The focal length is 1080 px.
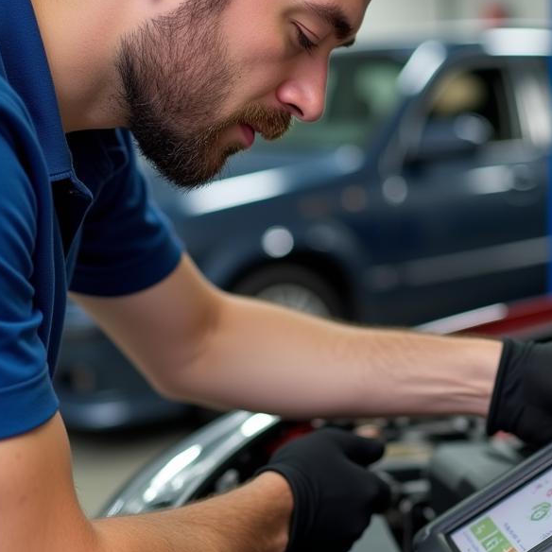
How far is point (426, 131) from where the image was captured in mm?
4345

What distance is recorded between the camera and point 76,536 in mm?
872

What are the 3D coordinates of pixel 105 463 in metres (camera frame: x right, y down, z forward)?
(-0.58, 0.64, 3.73)

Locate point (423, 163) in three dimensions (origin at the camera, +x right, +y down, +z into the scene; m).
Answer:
(0.60, -0.46, 4.32)

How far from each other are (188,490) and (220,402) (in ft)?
0.59

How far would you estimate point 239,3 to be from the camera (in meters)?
1.06

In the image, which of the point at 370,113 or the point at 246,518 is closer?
the point at 246,518

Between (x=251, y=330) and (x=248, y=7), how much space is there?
55 centimetres

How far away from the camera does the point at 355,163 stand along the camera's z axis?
4212 mm

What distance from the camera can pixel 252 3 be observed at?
3.47 ft

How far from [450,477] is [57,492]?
62cm

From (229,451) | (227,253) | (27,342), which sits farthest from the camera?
(227,253)

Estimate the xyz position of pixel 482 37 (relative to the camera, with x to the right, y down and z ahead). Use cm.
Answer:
(91, -105, 469)

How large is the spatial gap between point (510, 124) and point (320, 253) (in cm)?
114

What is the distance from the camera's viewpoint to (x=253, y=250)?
155 inches

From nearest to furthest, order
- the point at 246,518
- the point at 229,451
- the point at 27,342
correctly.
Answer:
the point at 27,342 → the point at 246,518 → the point at 229,451

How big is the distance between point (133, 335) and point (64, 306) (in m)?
0.35

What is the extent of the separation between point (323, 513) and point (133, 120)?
46cm

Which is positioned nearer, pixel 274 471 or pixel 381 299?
pixel 274 471

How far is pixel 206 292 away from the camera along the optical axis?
1.49 m

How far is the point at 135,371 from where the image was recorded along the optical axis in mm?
3674

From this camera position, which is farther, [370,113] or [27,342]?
[370,113]

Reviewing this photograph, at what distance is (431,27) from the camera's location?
13.6 m
